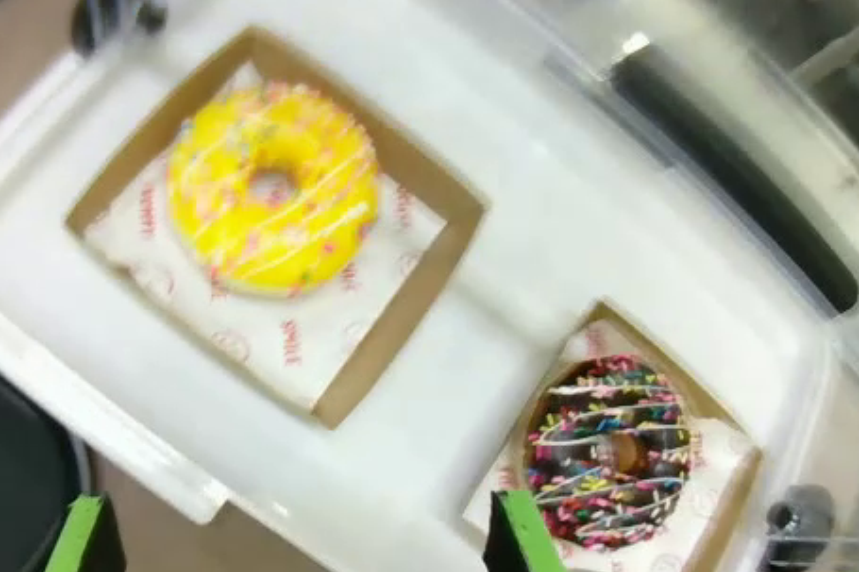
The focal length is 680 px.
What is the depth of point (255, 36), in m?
0.304
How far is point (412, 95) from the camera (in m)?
0.349
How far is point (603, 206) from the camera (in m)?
0.362
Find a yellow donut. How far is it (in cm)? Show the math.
Pixel: (261, 246)
Opposite edges: (272, 84), (272, 293)
Span in the image = 293 − 84 = 209 px
Real span ≈ 9.2 cm
Distance = focal length × real span / span in the image = 680 × 9.2 / 209 = 29.9 cm
